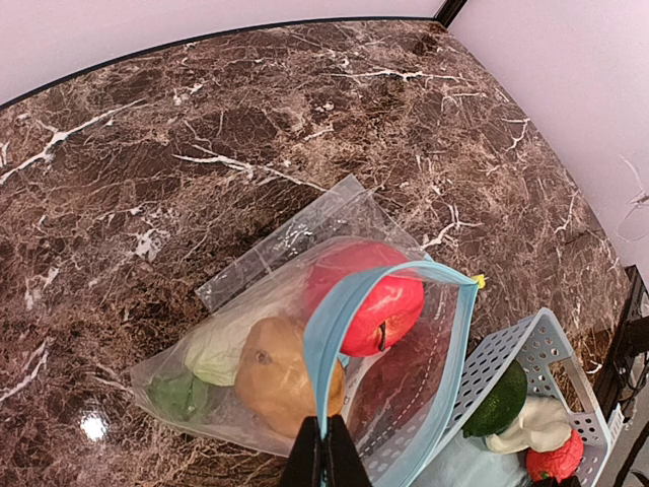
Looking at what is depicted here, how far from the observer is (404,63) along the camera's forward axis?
1.632 ft

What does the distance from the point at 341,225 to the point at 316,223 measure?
2.5 centimetres

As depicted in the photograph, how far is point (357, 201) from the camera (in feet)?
1.161

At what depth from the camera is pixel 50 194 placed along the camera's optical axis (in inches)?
10.05

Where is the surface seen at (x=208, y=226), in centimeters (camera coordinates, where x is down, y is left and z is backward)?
(-1.6, 9.4, -29.5)

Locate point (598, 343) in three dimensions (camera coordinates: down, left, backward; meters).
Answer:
(0.155, -0.447, -0.407)

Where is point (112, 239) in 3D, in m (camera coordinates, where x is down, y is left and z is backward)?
(-0.004, 0.173, -0.262)

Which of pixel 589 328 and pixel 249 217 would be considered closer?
pixel 249 217

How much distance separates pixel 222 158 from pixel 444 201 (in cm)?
25.8

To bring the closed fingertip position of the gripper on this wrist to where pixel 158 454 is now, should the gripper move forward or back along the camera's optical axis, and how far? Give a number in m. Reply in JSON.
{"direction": "forward", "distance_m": 0.119}

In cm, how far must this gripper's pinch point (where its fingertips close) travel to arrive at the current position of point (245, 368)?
7.9

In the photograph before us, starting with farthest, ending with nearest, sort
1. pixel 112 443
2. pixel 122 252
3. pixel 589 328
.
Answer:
pixel 589 328
pixel 122 252
pixel 112 443

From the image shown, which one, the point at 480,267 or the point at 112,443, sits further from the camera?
the point at 480,267

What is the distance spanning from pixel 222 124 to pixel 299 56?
17.0 cm

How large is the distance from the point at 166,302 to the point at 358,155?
253mm

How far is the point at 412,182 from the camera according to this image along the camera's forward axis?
392mm

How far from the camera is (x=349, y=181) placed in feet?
1.168

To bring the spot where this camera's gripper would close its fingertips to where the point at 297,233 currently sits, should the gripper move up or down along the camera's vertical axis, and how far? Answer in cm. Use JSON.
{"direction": "up", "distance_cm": 6.4}

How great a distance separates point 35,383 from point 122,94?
0.982 ft

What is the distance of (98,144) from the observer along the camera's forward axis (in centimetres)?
28.9

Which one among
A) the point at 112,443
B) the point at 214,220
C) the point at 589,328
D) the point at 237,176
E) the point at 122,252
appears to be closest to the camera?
the point at 112,443

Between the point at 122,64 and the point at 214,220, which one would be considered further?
the point at 122,64

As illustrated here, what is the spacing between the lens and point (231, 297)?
0.277m

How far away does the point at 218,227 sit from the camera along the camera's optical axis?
297 mm

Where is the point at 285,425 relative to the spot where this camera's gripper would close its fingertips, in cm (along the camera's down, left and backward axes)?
(3.7, 1.8, -6.7)

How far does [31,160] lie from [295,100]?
30.1 cm

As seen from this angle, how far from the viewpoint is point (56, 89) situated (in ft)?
0.965
